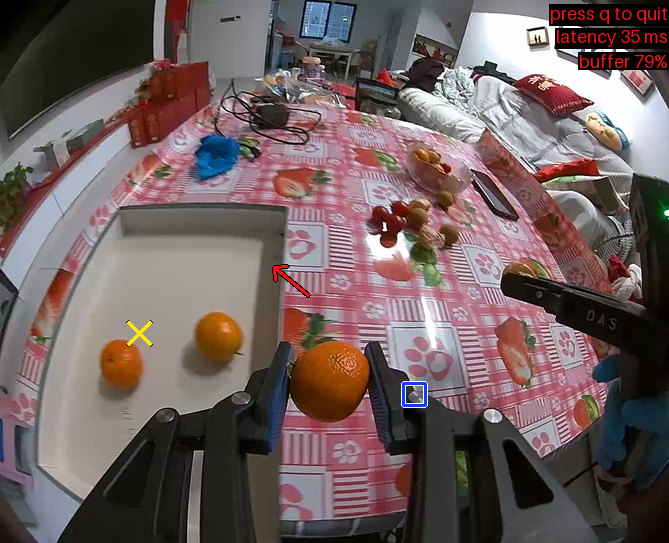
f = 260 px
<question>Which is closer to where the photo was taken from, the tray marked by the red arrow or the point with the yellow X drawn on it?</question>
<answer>The point with the yellow X drawn on it.</answer>
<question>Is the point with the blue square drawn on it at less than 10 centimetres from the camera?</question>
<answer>Yes.</answer>
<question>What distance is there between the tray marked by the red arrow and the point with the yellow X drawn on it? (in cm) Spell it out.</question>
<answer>Fourteen centimetres.</answer>
